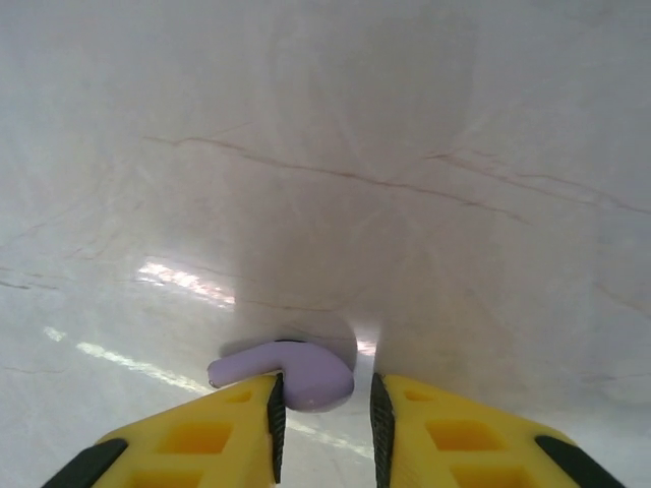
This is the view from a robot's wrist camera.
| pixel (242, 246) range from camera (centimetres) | 8.3 |
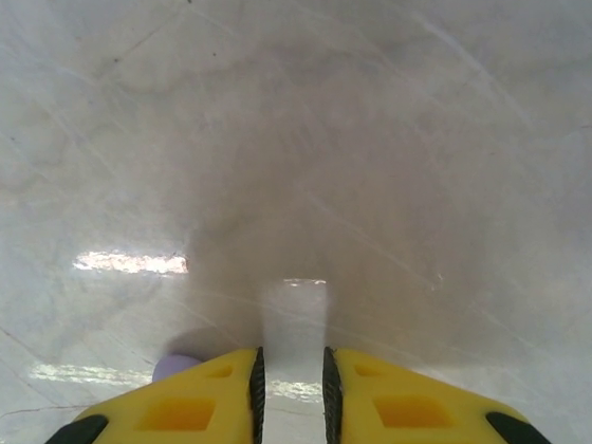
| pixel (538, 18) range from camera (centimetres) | 6.3 |
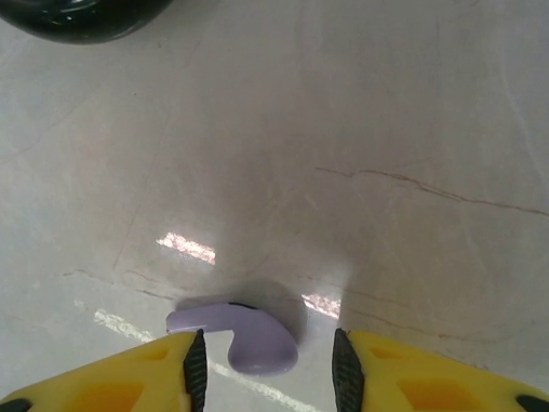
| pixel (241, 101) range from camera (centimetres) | 8.3 |
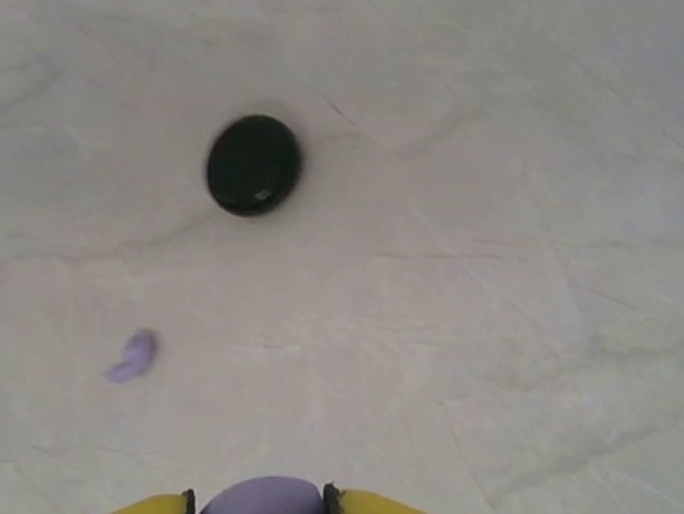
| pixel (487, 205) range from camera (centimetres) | 29.8 |
